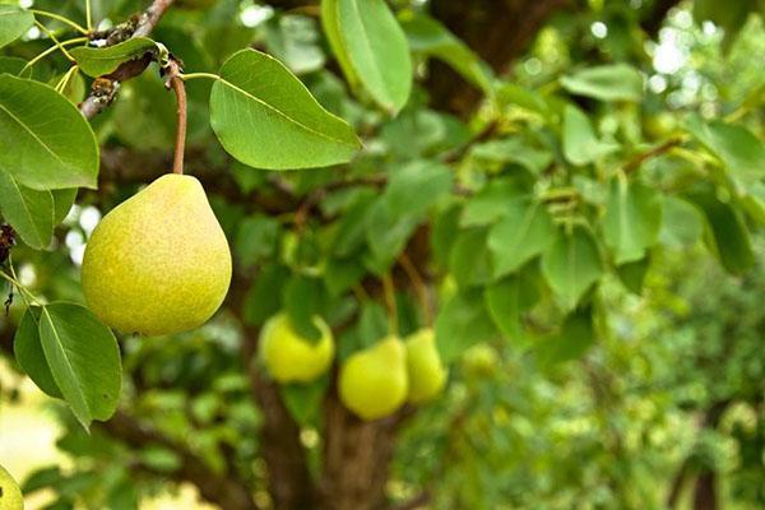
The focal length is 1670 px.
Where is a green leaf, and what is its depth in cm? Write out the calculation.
Pixel: (274, 117)
Edges: (216, 80), (346, 161)
Apparent span = sqrt((346 - 216)^2 + (161 - 80)^2) = 153 px
Real span: about 7.8 cm
Distance from the camera = focal length * real span / apparent span = 1670 * 7.8 / 153 = 85.1 cm
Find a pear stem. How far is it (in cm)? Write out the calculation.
Pixel: (181, 114)
Edges: (175, 60), (181, 174)
Apparent span = sqrt((181 - 175)^2 + (174 - 60)^2) = 114 px
Real span: about 5.5 cm
Distance from the camera = focal length * real span / apparent span = 1670 * 5.5 / 114 = 80.6 cm
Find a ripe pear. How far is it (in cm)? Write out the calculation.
Pixel: (158, 260)
Edges: (120, 330), (200, 185)
Apparent span = sqrt((200 - 120)^2 + (330 - 185)^2) = 166 px
Real span: about 8.0 cm
Distance from the camera = focal length * real span / apparent span = 1670 * 8.0 / 166 = 80.5 cm
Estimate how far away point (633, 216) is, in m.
1.199
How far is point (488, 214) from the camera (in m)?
1.261
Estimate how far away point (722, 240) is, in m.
1.271
